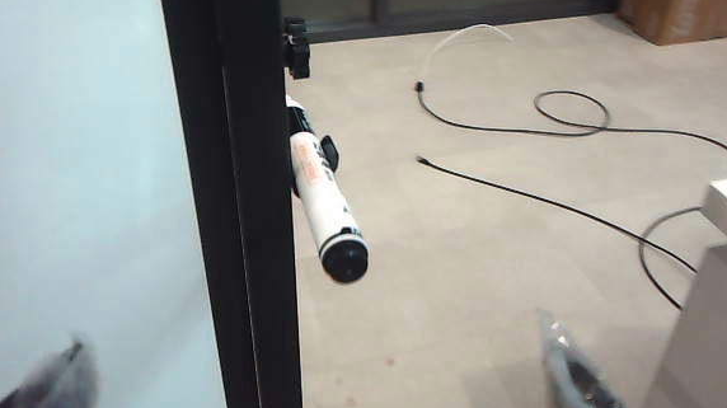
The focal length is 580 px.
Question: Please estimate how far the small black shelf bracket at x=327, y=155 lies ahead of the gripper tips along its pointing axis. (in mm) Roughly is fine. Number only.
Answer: 133

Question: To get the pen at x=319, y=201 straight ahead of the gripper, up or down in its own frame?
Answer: down

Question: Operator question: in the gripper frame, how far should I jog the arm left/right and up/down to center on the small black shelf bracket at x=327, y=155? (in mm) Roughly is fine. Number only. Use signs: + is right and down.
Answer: -12, 52

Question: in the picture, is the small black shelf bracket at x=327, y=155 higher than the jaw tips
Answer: yes

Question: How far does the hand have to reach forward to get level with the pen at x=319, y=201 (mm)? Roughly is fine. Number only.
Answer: 96

